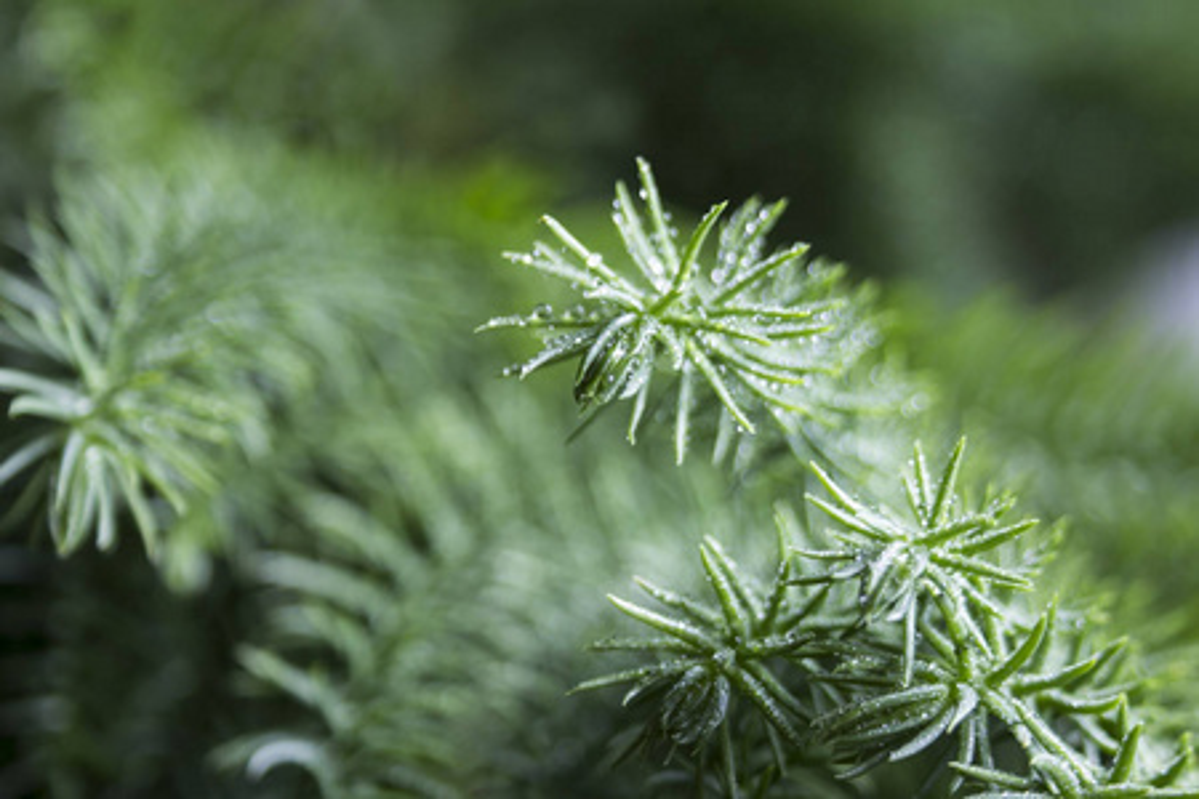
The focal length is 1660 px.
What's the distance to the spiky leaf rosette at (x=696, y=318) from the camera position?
0.170 m.
